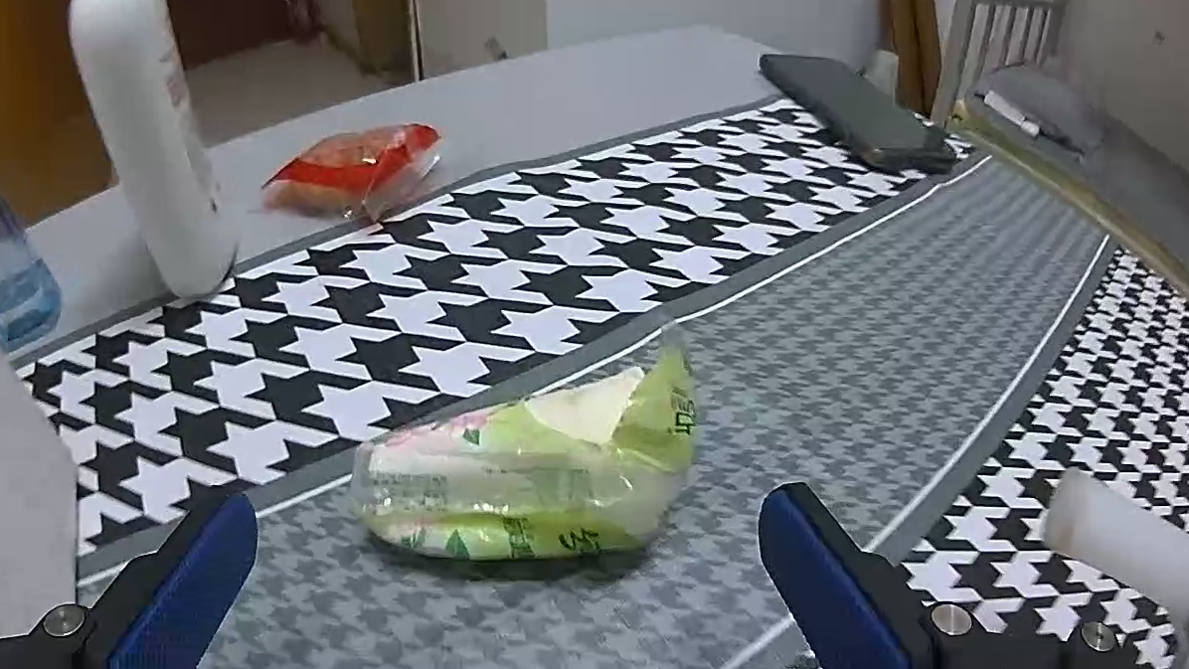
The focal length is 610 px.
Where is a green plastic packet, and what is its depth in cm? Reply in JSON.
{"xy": [537, 474], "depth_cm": 14.0}
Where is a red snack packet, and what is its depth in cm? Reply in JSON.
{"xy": [358, 155], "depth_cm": 28.2}
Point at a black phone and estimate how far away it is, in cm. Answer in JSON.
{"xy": [859, 111], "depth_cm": 33.3}
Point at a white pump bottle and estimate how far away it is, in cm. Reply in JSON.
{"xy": [142, 116], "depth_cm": 19.1}
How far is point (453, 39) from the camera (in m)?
1.691
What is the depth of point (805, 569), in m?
0.087
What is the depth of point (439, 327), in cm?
22.4
